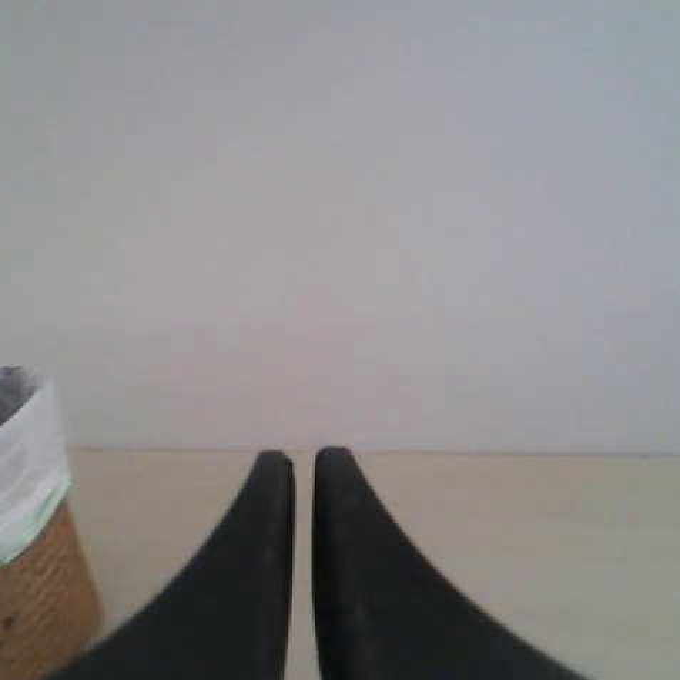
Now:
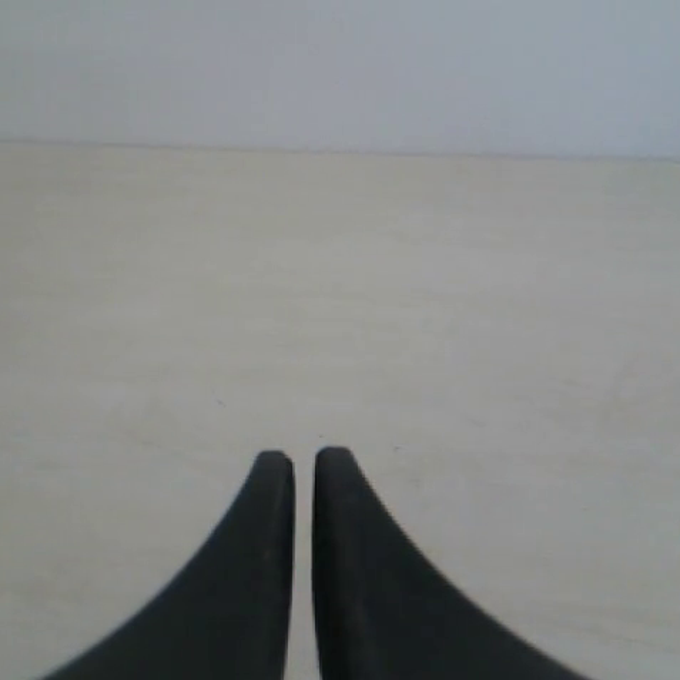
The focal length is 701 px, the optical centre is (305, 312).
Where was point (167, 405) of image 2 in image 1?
out of view
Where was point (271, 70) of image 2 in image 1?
[396, 401]
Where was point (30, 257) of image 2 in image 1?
hidden
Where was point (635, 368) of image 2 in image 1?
out of view
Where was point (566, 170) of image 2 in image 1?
[655, 469]
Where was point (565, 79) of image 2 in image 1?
[638, 399]
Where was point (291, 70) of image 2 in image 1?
[412, 400]
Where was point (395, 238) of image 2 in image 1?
[508, 552]
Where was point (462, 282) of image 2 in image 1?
[566, 601]
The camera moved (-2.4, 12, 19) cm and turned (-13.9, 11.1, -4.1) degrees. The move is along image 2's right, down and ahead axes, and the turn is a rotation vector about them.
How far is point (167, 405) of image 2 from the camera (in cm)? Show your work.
Same point in image 1: out of view, so can't triangulate
Estimated depth ≈ 39.0 cm
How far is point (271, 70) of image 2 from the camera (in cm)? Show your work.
Same point in image 1: (396, 401)
Lens distortion: small
Corrected for the turn = (396, 401) rotated by (13.9, -11.1, 4.1) degrees = (259, 231)
Parallax in y = 231 − 70 = 161 px
Pixels from centre = 231 − 312 = -81 px
Depth = (focal length × move down − pixels from centre × move ahead) ÷ parallax = (701 × 12 − (-81) × 19) ÷ 161 = (8412 − (-1539)) ÷ 161 = 9951 ÷ 161 = 61.8 cm
